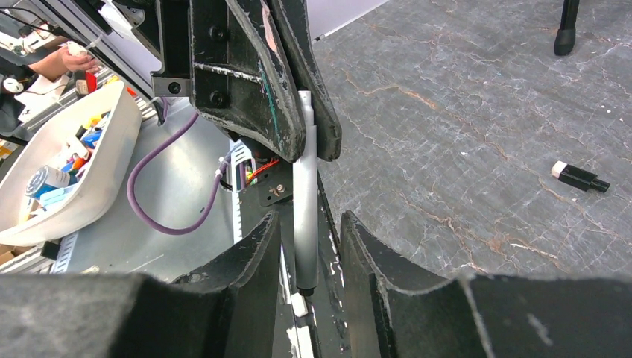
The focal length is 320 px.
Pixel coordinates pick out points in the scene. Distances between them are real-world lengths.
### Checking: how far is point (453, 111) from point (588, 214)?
The distance is about 17.1 cm.

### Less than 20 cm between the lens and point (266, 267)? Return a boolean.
True

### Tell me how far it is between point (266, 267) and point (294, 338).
It comes to 24.9 cm.

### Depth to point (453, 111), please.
Point (453, 111) sits about 38.1 cm away.

